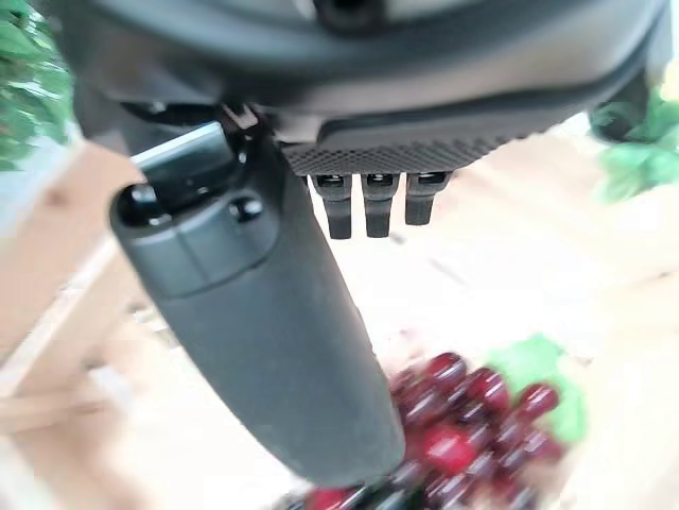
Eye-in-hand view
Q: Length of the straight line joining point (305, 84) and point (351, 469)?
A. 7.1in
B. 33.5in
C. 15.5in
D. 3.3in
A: D
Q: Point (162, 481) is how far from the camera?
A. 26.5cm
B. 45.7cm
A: A
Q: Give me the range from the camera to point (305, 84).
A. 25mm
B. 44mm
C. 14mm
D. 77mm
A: B
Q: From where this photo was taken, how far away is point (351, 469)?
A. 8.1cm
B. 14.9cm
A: A
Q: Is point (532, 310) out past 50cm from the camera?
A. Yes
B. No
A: B
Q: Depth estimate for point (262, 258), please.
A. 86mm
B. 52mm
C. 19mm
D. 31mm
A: B
